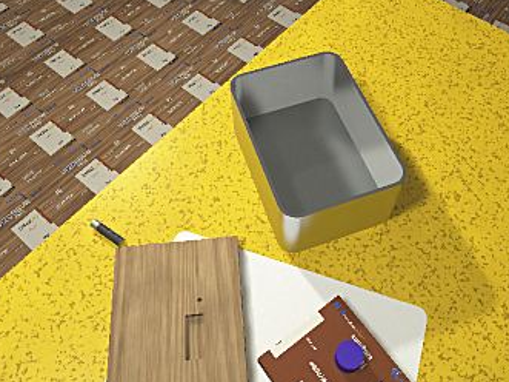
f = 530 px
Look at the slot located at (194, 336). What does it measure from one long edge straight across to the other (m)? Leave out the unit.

0.019

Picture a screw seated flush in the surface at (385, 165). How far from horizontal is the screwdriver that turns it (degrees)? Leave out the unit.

0

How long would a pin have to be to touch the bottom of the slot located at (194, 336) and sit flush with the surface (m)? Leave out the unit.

0.006

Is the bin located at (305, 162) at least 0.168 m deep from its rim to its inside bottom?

no

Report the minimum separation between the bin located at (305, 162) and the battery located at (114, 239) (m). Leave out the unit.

0.160

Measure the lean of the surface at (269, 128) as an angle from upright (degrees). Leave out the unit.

90

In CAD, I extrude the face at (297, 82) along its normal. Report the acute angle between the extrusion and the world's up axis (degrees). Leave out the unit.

90

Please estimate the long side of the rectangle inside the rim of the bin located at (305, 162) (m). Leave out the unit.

0.190

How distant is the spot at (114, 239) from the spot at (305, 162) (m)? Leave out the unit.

0.240

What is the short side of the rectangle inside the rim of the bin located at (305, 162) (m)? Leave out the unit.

0.133

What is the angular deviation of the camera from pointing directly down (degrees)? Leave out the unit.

29

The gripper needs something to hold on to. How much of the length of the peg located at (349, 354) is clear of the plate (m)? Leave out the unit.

0.019

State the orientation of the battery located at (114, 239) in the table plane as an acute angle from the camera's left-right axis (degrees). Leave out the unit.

35

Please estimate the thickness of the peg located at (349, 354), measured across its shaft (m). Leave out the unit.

0.026

